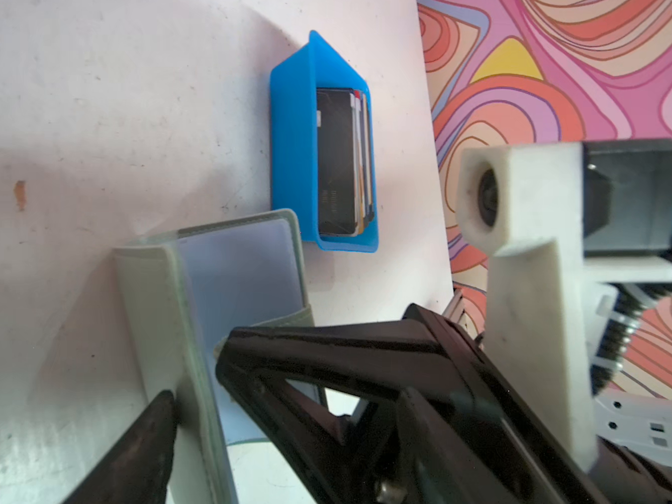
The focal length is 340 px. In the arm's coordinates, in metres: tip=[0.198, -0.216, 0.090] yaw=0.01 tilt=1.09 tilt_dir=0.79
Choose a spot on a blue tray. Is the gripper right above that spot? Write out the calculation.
Blue tray: pixel (297, 128)
Where the gripper would land: (132, 376)
Offset right in the image ≈ 0.081 m
Offset up in the image ≈ 0.126 m
Image right, in the arm's axes = (cos(yaw), sin(yaw)) = (cos(0.01), sin(0.01)) = (1.000, 0.010)
Image up, in the arm's axes = (-sin(yaw), cos(yaw)) = (-0.010, 1.000)
Move = offset right × image right + offset up × image up = 0.081 × (1.000, 0.010) + 0.126 × (-0.010, 1.000) = (0.080, 0.127) m
Goal = tip + move = (0.198, -0.216) + (0.080, 0.127) = (0.278, -0.089) m
Distance to move = √(0.080² + 0.127²) = 0.150 m
Lined up (within 0.02 m)? 0.150 ≥ 0.02, so no
